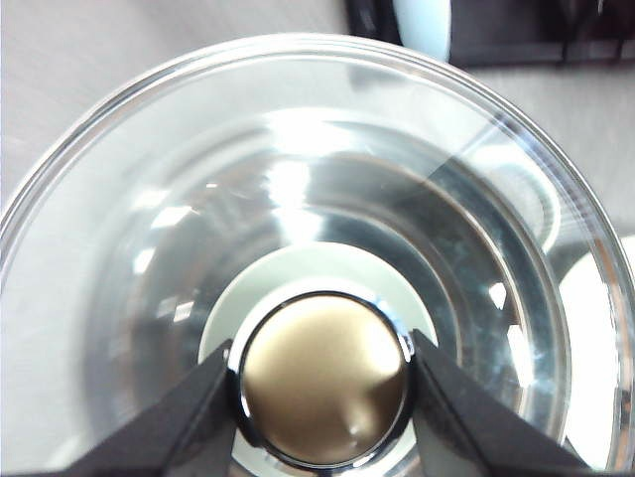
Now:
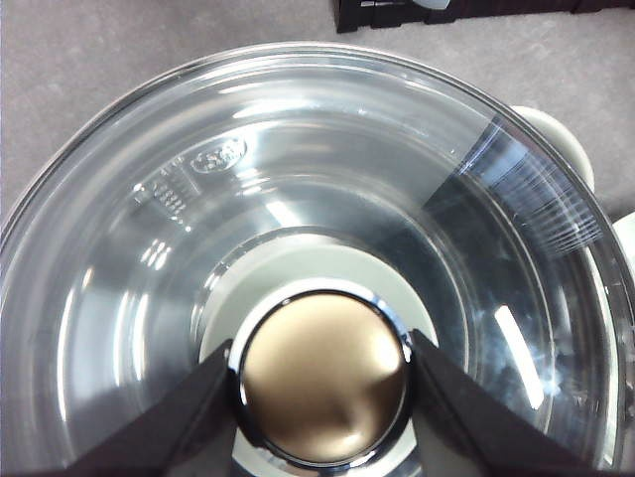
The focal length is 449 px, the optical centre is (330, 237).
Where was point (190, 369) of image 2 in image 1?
hidden
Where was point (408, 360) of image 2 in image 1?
moved
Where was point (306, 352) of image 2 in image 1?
moved
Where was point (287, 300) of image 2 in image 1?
moved
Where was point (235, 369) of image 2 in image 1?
moved
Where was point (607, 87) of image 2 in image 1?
[587, 137]
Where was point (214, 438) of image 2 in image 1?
on the gripper
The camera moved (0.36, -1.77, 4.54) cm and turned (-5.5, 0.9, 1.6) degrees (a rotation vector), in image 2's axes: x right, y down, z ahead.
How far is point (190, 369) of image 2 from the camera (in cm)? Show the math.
In image 1: hidden, so can't triangulate
Depth ~ 19.0 cm
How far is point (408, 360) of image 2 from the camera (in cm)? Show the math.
In image 1: it moved, so can't triangulate
Depth ~ 11.1 cm
